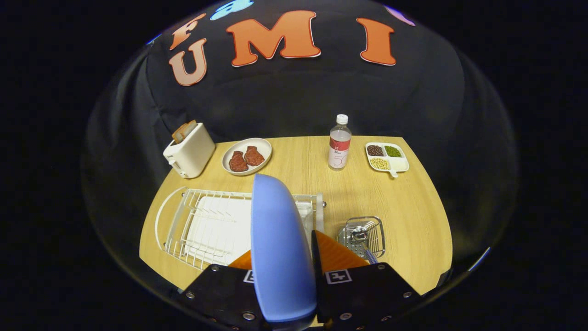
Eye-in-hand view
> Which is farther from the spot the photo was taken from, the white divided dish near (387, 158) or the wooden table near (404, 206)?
white divided dish
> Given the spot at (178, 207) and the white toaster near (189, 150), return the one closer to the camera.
spot at (178, 207)
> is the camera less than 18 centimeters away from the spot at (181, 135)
No
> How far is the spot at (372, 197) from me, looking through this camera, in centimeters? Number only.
37.2
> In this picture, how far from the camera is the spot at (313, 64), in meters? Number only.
0.407
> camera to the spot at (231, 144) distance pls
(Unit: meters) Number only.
0.618
